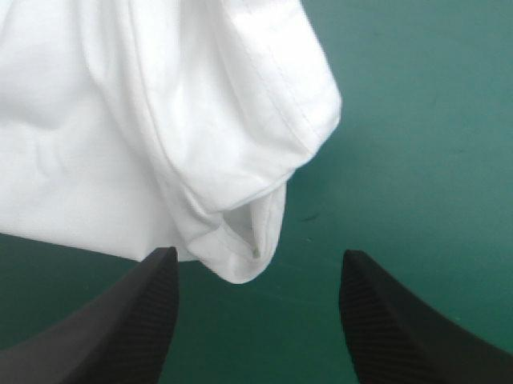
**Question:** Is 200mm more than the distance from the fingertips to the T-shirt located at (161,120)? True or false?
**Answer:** true

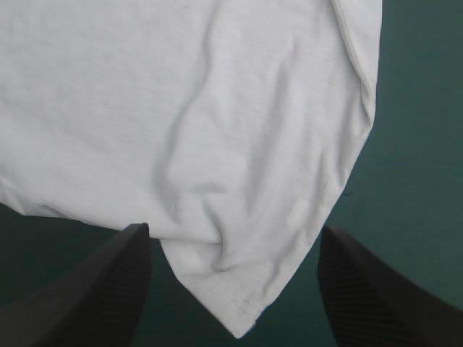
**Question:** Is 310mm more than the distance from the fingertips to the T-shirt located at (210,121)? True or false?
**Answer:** true

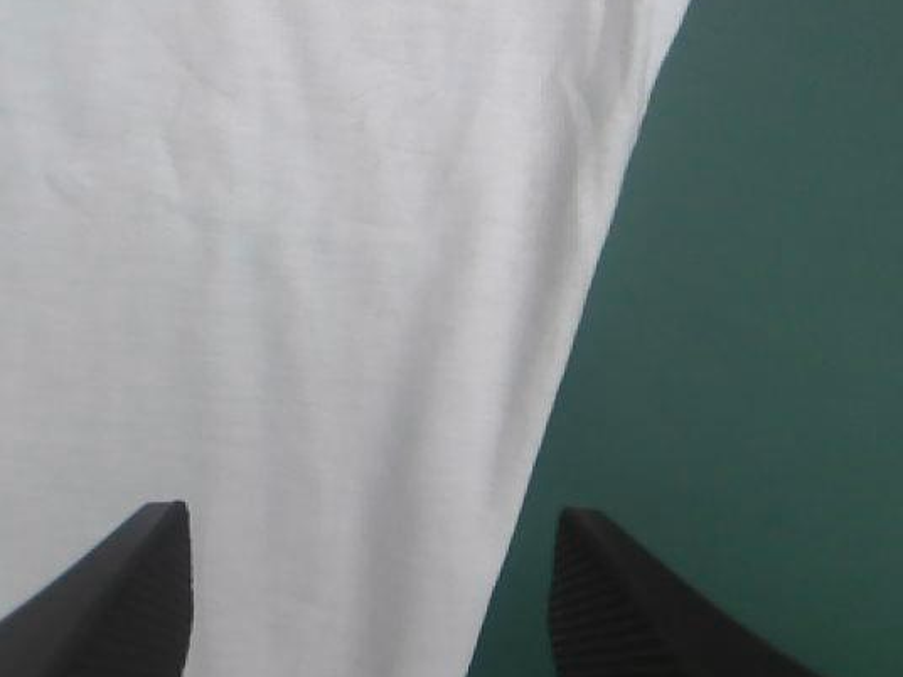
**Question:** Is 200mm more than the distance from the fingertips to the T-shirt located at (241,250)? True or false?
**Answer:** true

